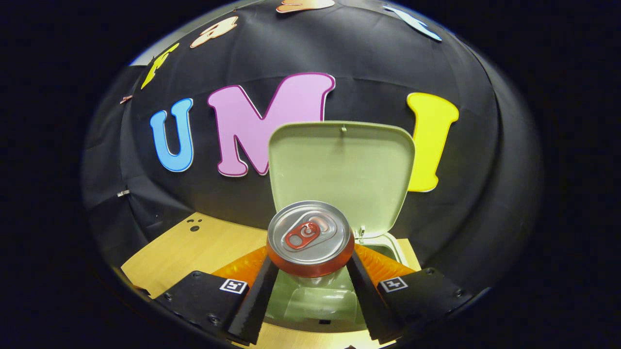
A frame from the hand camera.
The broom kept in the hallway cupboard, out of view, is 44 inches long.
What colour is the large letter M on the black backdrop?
pinkish purple

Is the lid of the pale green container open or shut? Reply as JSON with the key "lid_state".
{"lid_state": "open"}

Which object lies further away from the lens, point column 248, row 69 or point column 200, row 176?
point column 200, row 176

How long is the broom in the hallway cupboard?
44 inches

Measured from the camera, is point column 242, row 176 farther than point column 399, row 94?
Yes

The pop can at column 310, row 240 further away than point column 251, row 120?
No

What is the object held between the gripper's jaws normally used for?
holding a drink

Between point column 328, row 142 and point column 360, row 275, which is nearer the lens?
point column 360, row 275

